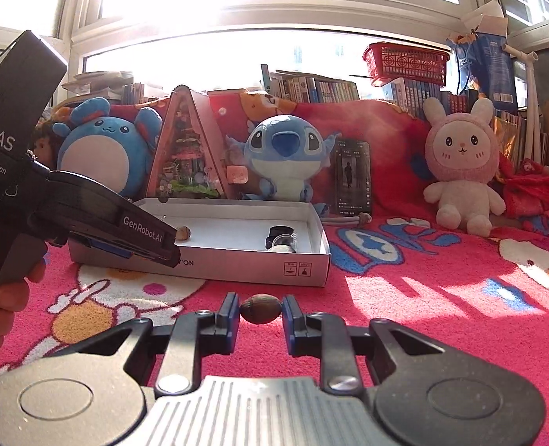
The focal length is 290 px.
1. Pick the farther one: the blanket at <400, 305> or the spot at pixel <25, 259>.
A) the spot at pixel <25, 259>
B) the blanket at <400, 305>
B)
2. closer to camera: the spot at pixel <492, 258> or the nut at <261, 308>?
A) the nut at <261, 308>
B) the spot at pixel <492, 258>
A)
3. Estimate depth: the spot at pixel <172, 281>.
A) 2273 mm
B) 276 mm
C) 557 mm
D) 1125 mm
B)
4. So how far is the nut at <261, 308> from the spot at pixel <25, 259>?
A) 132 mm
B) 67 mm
A)
